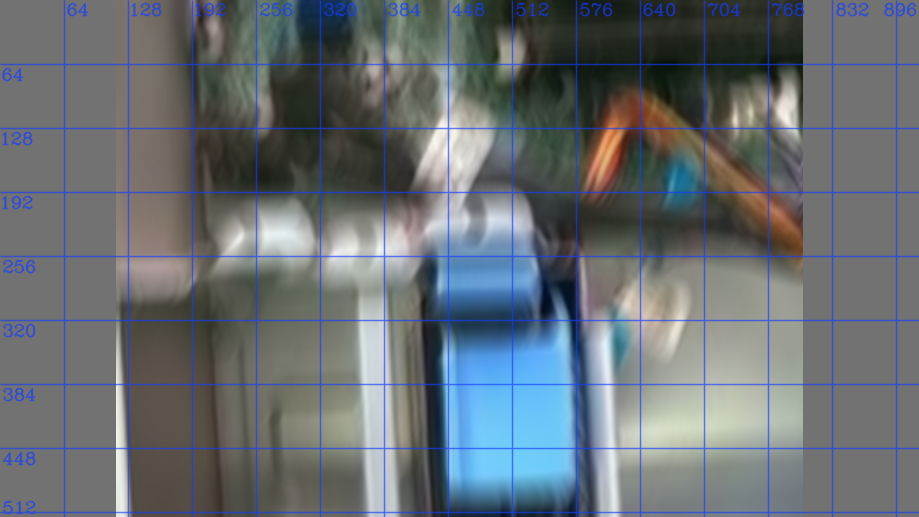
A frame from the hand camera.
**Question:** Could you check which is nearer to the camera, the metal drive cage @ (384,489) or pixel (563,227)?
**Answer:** The metal drive cage @ (384,489)

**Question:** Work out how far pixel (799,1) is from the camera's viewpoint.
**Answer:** 11.9 inches

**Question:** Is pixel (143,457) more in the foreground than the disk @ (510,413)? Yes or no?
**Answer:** No

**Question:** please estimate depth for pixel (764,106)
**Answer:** 11.3 inches

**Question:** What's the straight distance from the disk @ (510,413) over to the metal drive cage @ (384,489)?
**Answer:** 1.0 inches

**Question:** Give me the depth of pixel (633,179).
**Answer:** 12.0 inches

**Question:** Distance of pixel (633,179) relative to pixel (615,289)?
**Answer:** 1.9 inches

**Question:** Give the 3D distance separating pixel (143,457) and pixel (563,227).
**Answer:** 4.4 inches

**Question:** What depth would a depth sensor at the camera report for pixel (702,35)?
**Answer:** 11.7 inches

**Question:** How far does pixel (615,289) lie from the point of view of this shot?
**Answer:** 10.6 inches

